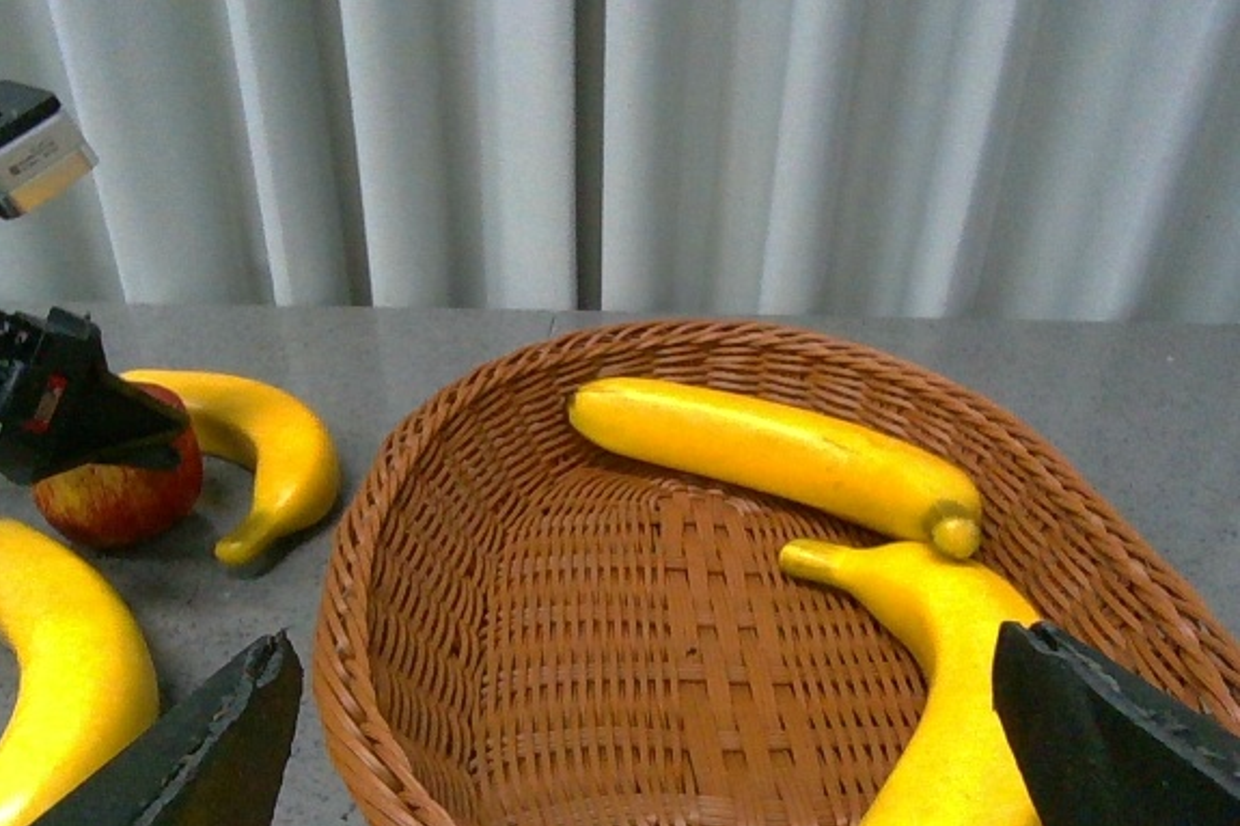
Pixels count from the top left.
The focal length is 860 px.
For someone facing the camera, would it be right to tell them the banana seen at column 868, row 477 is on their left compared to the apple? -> yes
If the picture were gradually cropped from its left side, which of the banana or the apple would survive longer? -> the banana
